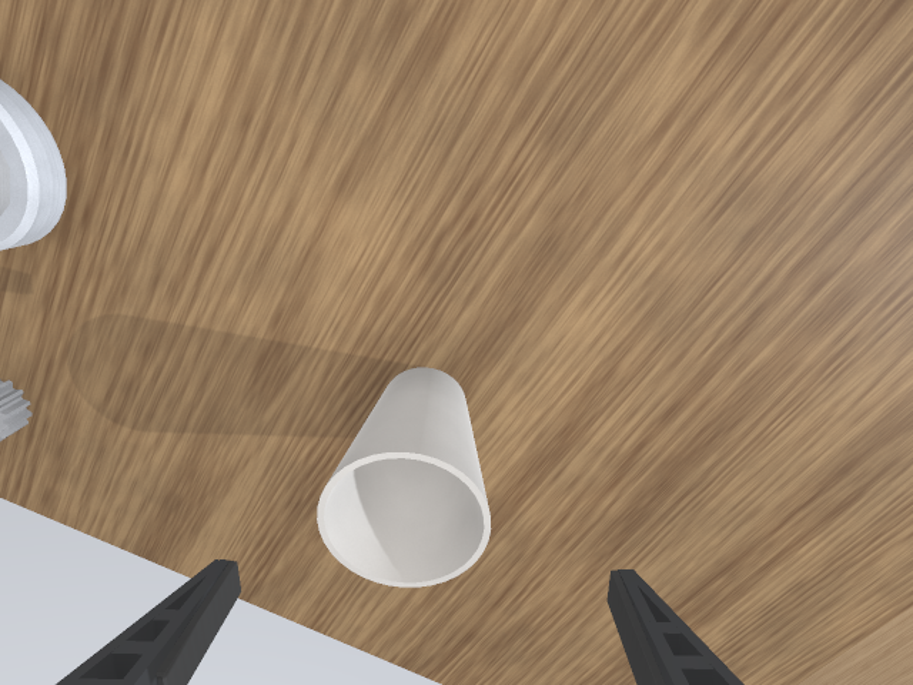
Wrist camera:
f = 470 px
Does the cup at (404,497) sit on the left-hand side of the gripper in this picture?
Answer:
Yep.
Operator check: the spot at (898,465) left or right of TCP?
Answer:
right
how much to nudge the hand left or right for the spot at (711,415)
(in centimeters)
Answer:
right by 16.3
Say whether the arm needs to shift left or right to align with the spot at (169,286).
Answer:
left
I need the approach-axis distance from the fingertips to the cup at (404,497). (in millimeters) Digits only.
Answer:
117
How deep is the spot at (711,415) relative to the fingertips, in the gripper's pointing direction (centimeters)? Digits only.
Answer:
16.5
